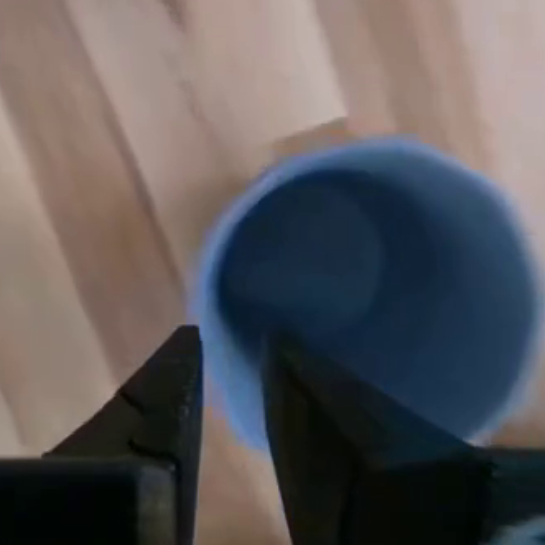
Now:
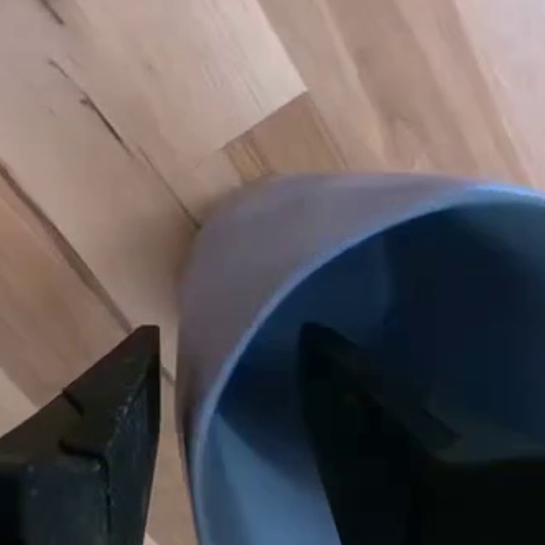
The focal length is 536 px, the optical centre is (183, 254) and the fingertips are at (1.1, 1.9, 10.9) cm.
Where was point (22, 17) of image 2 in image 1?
[158, 22]
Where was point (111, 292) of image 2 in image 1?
[164, 227]
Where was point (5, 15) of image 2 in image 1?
[148, 18]
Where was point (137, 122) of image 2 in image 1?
[216, 109]
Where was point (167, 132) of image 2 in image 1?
[235, 121]
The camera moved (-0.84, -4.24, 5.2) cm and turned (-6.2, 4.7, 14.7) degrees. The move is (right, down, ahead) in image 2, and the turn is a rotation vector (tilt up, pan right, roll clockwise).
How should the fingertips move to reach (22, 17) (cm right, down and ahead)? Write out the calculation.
In image 1: (158, 22)
Lens distortion: small
Without the rotation = (158, 22) rotated by (6.2, -4.7, -14.7) degrees = (42, -32)
Parallax in y = -32 - 17 = -49 px
Pixels from centre = -32 - 254 = -286 px
Depth = (focal length * move down - pixels from centre * move ahead) / parallax = (536 * (-4.24) - (-286) * 5.2) / (-49) = (-2272.64 - (-1487.2)) / (-49) = -785.44 / (-49) = 16.0 cm
Right of the camera = (x - centre x) * depth / focal length = (22 - 183) * 16.0 / 536 = -4.8 cm
Down from the camera = (y - centre y) * depth / focal length = (17 - 254) * 16.0 / 536 = -7.1 cm
Offset = (right, down, depth) - fingertips = (-4.8, -7.1, 16.0) - (1.1, 1.9, 10.9) = (-5.9, -9.0, 5.1) cm
Between the fingers? no
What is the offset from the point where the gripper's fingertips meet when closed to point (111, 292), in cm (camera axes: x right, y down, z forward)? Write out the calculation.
In image 1: (164, 227)
Lens distortion: small
Without the rotation = (164, 227) rotated by (6.2, -4.7, -14.7) degrees = (106, 180)
Parallax in y = 180 - 292 = -112 px
Pixels from centre = 180 - 254 = -74 px
Depth = (focal length * move down - pixels from centre * move ahead) / parallax = (536 * (-4.24) - (-74) * 5.2) / (-112) = (-2272.64 - (-384.8)) / (-112) = -1887.84 / (-112) = 16.9 cm
Right of the camera = (x - centre x) * depth / focal length = (111 - 183) * 16.9 / 536 = -2.3 cm
Down from the camera = (y - centre y) * depth / focal length = (292 - 254) * 16.9 / 536 = 1.2 cm
Offset = (right, down, depth) - fingertips = (-2.3, 1.2, 16.9) - (1.1, 1.9, 10.9) = (-3.4, -0.7, 6.0) cm
Between the fingers? no
